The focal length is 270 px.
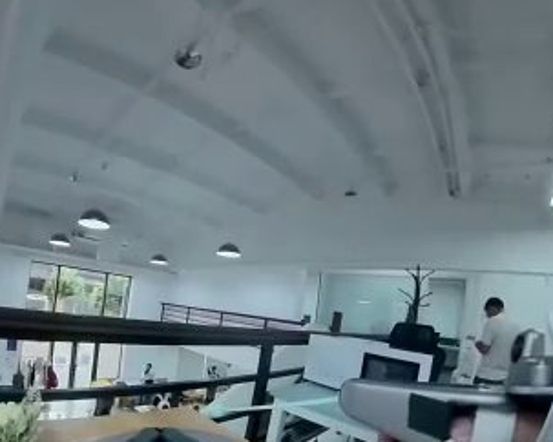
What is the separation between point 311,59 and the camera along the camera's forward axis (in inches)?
119.48

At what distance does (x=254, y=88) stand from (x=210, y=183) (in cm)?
250.9

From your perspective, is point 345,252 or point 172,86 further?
point 345,252

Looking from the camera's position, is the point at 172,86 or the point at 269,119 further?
the point at 269,119

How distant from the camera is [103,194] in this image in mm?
5275

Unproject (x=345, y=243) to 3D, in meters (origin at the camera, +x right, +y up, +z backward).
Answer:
(1.409, -0.430, -5.935)

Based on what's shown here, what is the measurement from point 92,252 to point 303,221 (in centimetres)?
507.0

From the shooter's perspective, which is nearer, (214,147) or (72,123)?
(72,123)

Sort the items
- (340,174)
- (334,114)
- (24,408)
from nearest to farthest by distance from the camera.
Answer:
(24,408)
(334,114)
(340,174)

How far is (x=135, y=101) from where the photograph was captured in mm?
3311

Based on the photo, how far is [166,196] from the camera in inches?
229.05

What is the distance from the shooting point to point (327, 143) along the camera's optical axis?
4.53m

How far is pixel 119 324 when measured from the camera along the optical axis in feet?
2.31

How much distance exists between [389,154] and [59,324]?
492.0 cm

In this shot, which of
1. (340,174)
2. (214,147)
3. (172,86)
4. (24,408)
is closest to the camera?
(24,408)

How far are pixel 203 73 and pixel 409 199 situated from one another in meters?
4.42

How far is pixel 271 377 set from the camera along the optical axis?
4.156ft

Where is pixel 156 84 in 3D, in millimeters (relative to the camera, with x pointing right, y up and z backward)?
(-1323, 1746, -3167)

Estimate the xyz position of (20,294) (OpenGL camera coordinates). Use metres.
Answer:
(-5.500, -1.353, -4.139)

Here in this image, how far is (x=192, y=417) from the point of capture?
656 mm

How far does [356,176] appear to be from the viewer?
5403 millimetres

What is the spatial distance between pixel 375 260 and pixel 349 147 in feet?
7.66

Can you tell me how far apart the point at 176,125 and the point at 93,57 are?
5.037ft
